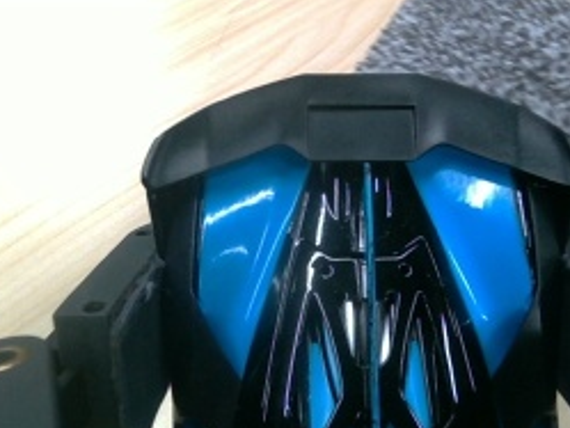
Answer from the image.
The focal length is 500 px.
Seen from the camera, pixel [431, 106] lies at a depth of 77 mm.
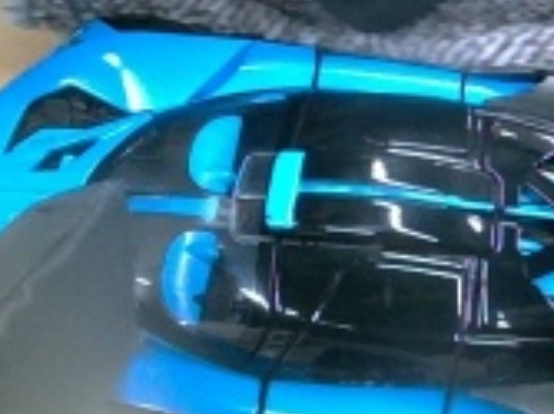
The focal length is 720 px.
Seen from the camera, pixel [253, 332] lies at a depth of 98 mm.
